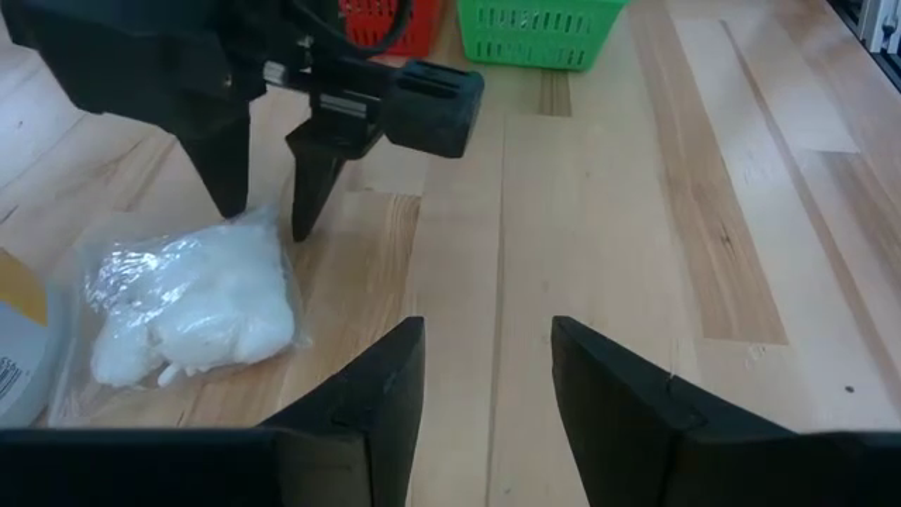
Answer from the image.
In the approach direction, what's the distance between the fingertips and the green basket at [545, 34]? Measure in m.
about 0.23m
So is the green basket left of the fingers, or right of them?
right
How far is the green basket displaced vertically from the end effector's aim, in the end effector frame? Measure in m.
0.09m up
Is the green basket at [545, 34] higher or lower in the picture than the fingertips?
higher
